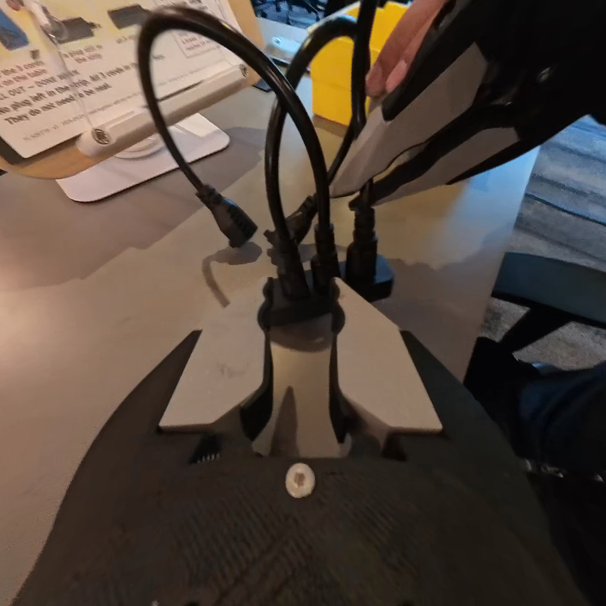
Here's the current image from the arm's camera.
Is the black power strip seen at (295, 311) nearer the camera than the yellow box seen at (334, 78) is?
yes
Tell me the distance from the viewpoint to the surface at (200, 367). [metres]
0.079 metres
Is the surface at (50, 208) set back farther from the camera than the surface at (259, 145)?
no
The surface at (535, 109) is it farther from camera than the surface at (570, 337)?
no
